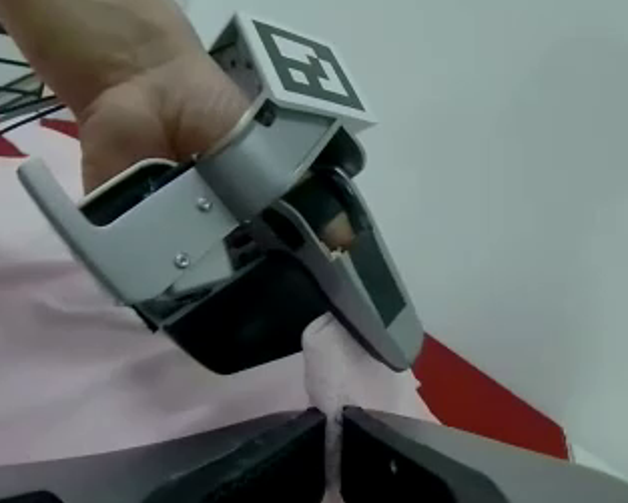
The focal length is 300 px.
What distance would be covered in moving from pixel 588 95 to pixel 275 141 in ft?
1.417

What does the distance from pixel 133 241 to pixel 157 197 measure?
1.8cm

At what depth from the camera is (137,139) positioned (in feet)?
0.358

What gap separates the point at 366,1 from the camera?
450 millimetres

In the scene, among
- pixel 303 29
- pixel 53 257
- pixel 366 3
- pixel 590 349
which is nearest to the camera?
pixel 53 257

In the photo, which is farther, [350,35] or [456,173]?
[350,35]

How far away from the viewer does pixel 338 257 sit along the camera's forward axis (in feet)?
0.431

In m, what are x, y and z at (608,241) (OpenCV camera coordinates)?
(0.360, -0.016, 0.278)

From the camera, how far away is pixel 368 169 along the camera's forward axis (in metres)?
0.462

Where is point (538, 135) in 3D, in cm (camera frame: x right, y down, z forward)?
(28.8, -15.4, 32.2)

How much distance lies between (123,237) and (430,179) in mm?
402

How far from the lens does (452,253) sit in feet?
1.293

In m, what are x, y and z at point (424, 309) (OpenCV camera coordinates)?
(0.160, 0.084, 0.417)

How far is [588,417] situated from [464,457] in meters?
0.424

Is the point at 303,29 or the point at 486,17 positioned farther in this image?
the point at 303,29

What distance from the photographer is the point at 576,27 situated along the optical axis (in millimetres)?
274

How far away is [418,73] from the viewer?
1.343ft

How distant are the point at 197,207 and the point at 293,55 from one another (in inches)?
3.40

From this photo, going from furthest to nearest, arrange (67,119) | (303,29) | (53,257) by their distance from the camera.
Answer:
(67,119)
(303,29)
(53,257)

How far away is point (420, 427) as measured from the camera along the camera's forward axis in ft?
0.283

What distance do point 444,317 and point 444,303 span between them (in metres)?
0.020

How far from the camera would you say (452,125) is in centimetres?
38.7

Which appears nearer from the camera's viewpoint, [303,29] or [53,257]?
[53,257]
